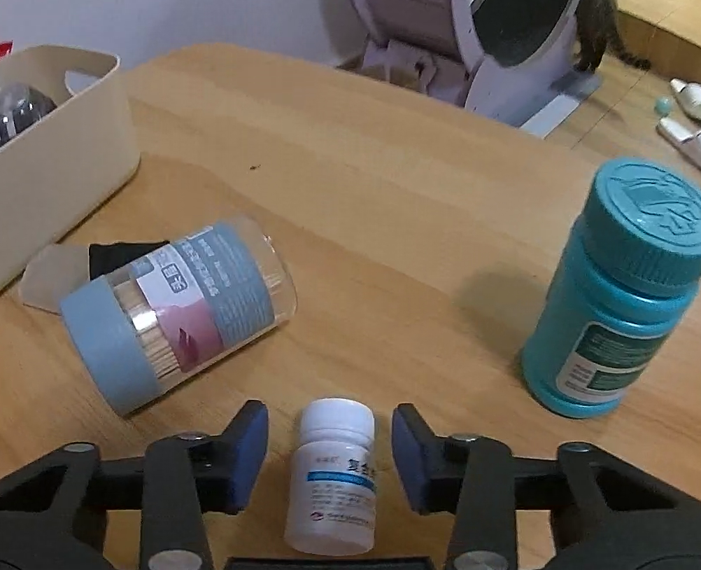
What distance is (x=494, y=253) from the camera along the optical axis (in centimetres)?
24.3

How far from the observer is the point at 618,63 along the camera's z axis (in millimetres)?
1567

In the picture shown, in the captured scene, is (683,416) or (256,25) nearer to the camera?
(683,416)

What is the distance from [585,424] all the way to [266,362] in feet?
0.423

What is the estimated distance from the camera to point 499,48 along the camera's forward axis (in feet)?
4.018

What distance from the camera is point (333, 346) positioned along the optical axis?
0.210m

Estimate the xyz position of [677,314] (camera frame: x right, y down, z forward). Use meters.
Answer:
(0.101, 0.009, 0.139)

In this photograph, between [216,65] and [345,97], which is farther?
[216,65]

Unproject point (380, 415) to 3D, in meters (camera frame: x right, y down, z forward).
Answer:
(0.011, 0.048, 0.190)

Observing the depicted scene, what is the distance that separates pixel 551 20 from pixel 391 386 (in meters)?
1.459

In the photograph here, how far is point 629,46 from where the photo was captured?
1.584 meters

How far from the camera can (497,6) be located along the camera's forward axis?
1.337 metres

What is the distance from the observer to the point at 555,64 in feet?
4.484

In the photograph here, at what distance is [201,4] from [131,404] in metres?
0.970

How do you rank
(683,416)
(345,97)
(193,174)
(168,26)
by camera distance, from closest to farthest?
(683,416), (193,174), (345,97), (168,26)

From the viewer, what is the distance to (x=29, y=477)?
7.7 cm

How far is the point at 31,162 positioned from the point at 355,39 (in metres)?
1.242

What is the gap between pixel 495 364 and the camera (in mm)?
203

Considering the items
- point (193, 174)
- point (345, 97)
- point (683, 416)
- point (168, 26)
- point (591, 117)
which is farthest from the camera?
point (591, 117)

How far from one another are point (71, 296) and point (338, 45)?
125.0 cm

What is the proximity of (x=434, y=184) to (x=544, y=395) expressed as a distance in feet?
0.445

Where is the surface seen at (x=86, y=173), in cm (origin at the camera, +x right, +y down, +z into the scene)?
(-13.8, -5.9, 24.6)

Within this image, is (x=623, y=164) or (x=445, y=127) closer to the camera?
(x=623, y=164)
